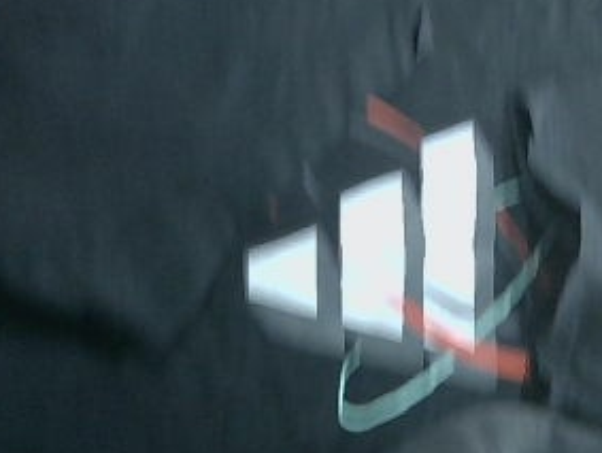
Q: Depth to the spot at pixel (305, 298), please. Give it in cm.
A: 42.1 centimeters
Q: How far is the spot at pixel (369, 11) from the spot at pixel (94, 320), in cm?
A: 17.1 centimeters
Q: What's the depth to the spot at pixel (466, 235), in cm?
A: 47.4 centimeters
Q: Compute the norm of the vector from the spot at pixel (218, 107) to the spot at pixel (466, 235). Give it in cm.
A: 15.3 centimeters
